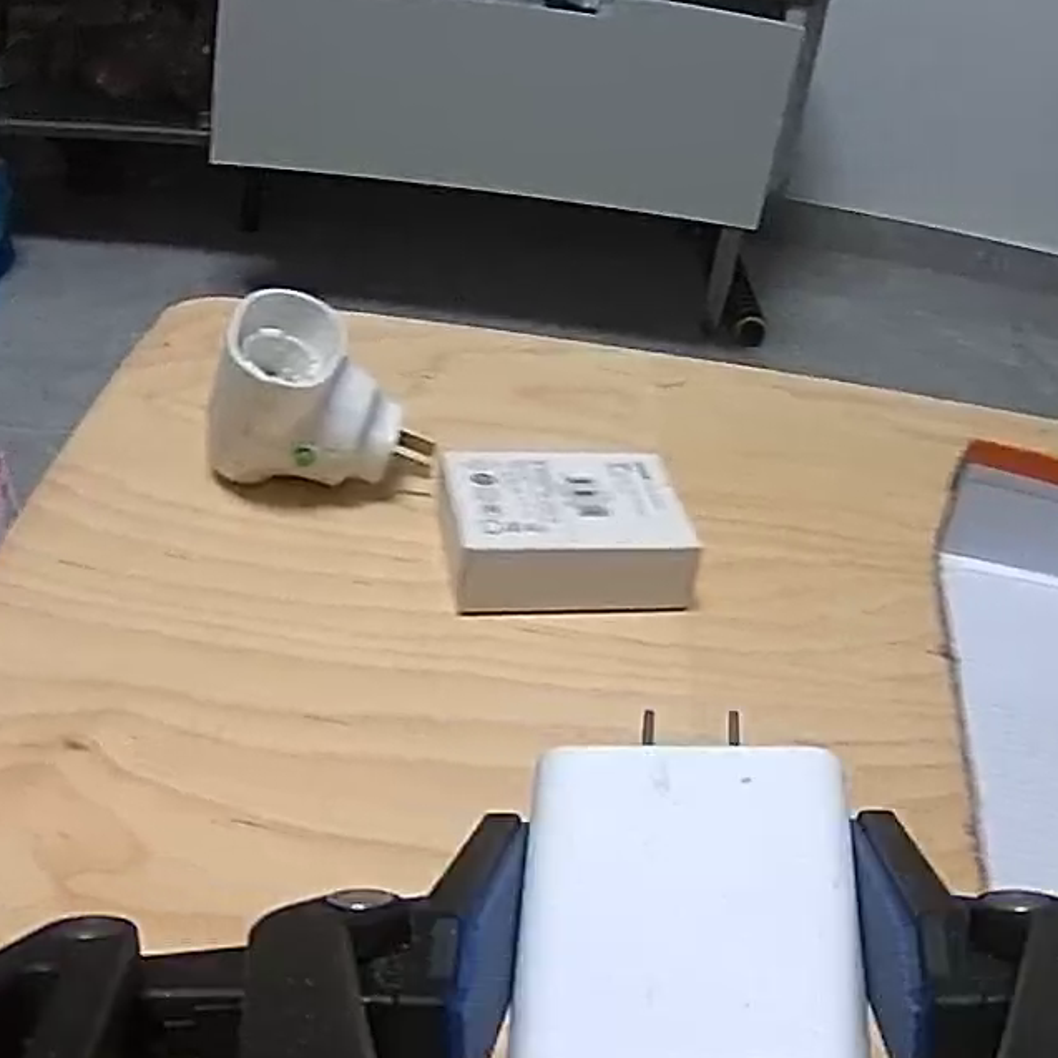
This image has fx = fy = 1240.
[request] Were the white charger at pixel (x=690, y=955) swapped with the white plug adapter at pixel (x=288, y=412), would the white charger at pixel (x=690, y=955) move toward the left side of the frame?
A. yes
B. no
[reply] A
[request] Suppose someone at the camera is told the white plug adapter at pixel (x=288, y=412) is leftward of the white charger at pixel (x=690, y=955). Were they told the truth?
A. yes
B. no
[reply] A
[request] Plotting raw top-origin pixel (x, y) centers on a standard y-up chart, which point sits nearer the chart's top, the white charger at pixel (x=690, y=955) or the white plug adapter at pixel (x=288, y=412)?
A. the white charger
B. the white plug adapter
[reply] A
